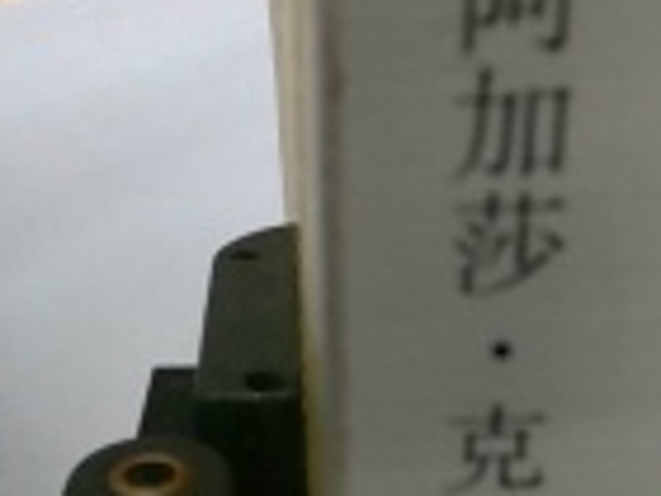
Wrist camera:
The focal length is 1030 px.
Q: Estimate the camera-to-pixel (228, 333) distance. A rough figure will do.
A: Roughly 9 cm
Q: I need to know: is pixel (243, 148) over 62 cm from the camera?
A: No
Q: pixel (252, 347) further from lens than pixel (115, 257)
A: No
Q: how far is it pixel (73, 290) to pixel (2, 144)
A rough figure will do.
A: Roughly 7 cm
